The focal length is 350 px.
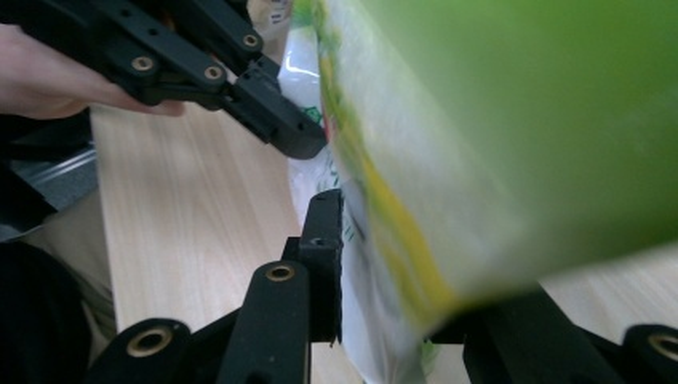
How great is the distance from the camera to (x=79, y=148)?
3.915 feet

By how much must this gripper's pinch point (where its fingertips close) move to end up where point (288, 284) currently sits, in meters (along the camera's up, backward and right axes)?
(-0.011, 0.046, -0.018)

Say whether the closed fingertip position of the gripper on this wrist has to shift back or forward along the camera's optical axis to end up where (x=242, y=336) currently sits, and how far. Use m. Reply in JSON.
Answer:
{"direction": "back", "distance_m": 0.058}

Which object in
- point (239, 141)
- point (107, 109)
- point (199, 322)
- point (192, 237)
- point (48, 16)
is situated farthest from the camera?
point (107, 109)

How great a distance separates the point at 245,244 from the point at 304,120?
12.7 centimetres

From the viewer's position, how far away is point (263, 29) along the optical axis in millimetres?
254

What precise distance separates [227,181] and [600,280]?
0.243 m

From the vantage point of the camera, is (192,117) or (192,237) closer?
(192,237)

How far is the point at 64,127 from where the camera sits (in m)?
1.113

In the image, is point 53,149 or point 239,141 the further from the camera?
point 53,149

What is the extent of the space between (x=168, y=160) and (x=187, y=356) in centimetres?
25.4

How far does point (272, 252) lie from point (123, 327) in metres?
0.106

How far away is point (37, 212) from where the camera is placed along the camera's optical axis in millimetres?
474

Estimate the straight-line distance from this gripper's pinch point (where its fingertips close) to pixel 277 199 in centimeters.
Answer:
14.3

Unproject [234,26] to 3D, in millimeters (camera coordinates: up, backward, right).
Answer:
(70, -147, -44)

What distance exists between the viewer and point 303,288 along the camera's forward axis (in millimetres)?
64

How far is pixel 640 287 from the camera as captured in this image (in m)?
0.182

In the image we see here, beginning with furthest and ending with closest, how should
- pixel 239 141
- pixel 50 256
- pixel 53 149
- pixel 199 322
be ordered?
pixel 53 149 → pixel 50 256 → pixel 239 141 → pixel 199 322

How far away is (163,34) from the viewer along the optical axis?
0.132 meters

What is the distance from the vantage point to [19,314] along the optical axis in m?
0.291

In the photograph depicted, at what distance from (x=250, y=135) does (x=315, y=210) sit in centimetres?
20.2

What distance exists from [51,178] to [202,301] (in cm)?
127.5

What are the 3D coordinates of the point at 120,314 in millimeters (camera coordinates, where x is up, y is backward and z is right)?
(-80, -225, -142)

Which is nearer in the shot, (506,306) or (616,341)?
(506,306)

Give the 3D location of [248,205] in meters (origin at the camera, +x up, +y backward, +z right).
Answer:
(-0.010, -0.247, -0.064)

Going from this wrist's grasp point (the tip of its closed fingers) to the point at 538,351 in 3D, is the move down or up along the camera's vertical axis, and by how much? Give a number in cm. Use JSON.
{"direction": "down", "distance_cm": 1.7}

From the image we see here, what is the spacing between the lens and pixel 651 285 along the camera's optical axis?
0.181 m
